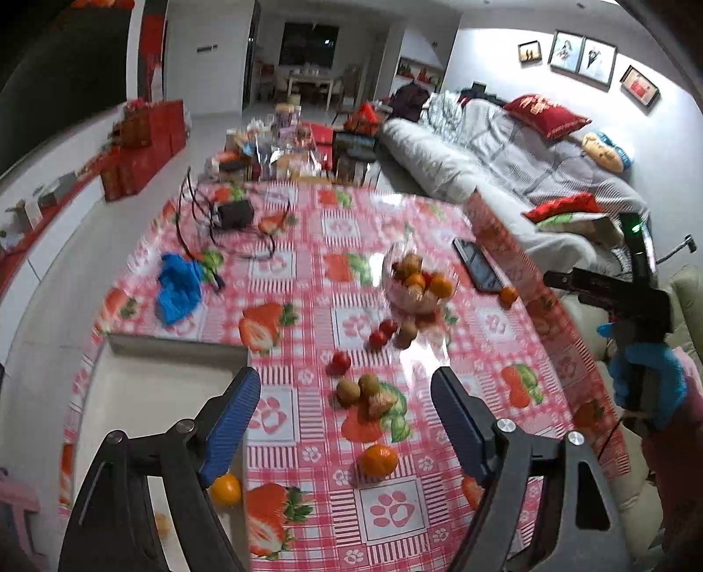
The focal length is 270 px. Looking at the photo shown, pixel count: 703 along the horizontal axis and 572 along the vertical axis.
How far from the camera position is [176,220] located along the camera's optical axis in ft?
1.511

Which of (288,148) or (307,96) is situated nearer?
(288,148)

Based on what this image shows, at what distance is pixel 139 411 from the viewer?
22.9 centimetres

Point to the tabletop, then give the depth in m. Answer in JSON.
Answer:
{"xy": [308, 445], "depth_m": 0.256}

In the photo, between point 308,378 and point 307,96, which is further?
point 307,96

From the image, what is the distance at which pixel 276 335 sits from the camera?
1.118 ft

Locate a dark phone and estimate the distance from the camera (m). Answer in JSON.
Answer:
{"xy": [477, 266], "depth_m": 0.510}

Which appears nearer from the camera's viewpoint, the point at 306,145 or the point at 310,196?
the point at 310,196

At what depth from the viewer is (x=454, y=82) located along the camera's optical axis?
91.75 inches

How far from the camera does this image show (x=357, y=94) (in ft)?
14.655

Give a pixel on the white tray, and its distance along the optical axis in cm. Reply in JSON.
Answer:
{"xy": [176, 348], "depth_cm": 27.5}

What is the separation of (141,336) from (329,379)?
0.792ft

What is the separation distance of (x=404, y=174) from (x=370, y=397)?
2249mm

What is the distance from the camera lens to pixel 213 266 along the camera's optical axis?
1.320 feet

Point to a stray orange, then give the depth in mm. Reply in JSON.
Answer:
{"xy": [509, 295], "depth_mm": 451}

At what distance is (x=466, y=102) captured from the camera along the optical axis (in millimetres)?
1912

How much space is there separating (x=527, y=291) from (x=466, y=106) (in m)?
2.432

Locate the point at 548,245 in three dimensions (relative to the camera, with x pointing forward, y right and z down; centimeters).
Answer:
(77.2, 75.1, -20.2)

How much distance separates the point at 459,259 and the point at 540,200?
1282 millimetres

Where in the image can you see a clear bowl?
[418, 282]

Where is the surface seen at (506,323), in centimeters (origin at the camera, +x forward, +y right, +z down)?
(43.1, 29.7, 4.2)

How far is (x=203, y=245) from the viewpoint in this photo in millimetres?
432
